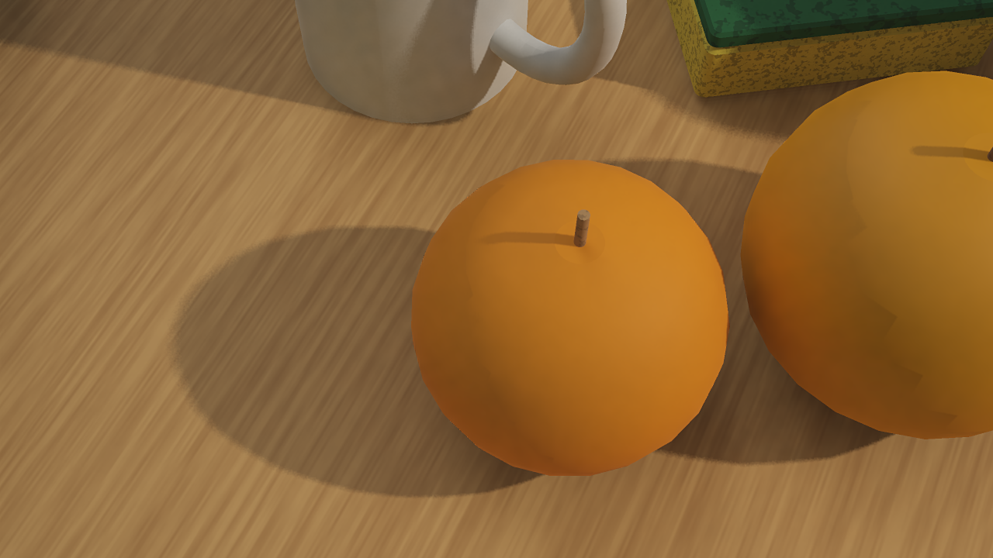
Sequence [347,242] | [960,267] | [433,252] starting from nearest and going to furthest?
[960,267]
[433,252]
[347,242]

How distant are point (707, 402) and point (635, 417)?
5.9 cm

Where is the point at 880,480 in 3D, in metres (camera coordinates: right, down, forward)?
(0.093, 0.049, 0.275)

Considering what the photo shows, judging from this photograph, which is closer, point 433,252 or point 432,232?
point 433,252

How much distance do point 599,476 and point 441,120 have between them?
11.4 cm

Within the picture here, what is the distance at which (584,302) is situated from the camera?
0.738ft

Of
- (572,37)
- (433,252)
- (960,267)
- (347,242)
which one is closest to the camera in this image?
(960,267)

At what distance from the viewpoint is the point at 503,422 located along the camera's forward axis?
0.234 m

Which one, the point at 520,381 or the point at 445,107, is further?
the point at 445,107

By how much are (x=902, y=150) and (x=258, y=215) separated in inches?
6.60

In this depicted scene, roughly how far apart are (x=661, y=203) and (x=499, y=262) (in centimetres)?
3.9

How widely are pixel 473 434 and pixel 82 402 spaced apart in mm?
105

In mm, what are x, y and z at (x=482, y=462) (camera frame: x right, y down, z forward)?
(-3, 45, 276)

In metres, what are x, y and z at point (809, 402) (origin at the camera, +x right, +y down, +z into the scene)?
(0.079, 0.031, 0.285)

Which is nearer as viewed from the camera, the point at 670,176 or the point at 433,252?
the point at 433,252

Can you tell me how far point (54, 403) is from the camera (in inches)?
11.11

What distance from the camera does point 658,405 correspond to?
0.233 m

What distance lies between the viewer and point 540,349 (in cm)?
22.5

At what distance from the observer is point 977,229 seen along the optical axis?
0.222 metres

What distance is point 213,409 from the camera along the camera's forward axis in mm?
282

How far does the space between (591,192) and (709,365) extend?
0.044 meters

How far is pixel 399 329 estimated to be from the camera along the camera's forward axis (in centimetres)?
29.4

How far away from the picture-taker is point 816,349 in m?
0.242
